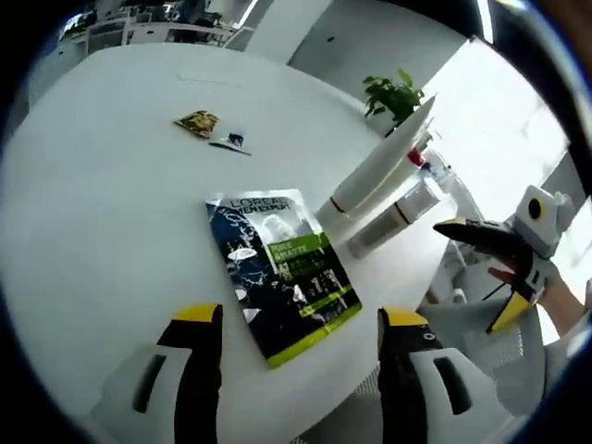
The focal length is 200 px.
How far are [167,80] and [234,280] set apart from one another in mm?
420

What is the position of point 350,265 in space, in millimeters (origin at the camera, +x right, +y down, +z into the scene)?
(58, 51, 219)

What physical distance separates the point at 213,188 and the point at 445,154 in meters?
2.433

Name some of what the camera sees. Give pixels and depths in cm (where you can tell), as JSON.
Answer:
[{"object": "potted plant", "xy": [393, 92], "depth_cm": 68.5}, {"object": "table", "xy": [111, 203]}]

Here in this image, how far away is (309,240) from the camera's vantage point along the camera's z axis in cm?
20.4

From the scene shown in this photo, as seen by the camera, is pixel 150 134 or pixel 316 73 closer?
pixel 150 134

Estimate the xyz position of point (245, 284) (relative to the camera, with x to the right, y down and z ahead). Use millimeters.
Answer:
(-43, 48, 144)

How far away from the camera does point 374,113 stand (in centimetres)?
78.9

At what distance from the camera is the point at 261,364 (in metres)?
0.115

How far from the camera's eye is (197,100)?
0.849 ft

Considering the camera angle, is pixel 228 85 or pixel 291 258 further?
pixel 228 85

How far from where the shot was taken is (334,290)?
0.605 feet

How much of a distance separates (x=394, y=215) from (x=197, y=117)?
292 mm

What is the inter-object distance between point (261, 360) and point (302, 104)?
1.876ft

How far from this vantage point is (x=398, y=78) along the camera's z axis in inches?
68.87

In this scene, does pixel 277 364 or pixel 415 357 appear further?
pixel 277 364

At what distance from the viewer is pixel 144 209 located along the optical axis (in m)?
0.131

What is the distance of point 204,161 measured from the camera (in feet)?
0.642
